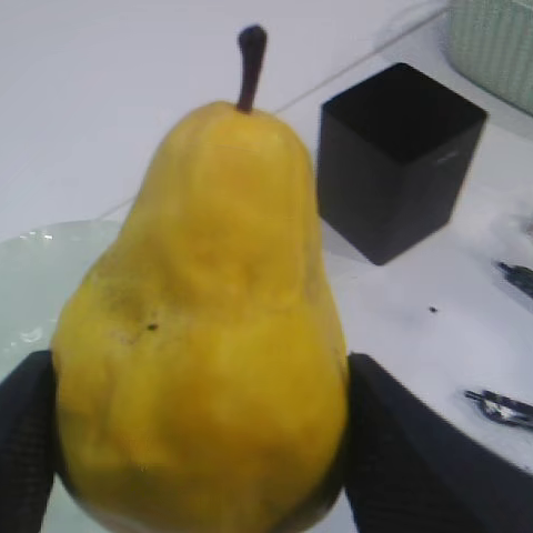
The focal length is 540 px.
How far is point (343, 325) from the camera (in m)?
0.373
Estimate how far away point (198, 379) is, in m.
0.087
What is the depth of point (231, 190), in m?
0.092
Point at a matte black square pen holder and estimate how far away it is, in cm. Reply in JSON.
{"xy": [400, 136], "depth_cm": 33.1}
